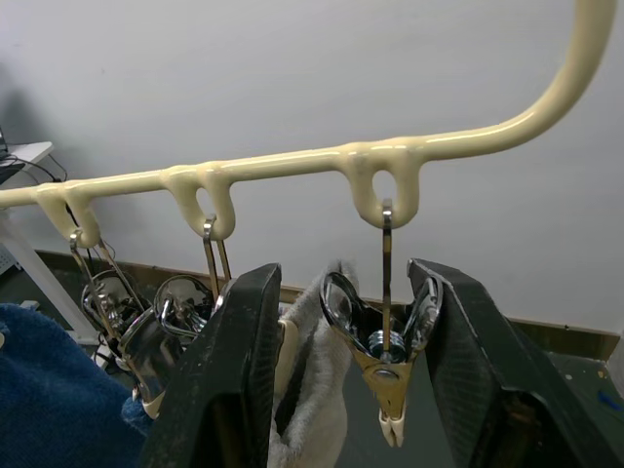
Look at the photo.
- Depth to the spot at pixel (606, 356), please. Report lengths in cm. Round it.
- 91cm.
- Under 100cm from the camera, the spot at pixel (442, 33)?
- Yes.
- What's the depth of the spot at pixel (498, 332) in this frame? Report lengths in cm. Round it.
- 7cm.
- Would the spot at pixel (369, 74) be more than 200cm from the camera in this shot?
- No.
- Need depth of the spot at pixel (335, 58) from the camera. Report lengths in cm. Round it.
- 71cm.
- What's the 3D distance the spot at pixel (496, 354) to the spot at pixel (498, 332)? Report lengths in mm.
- 5mm.
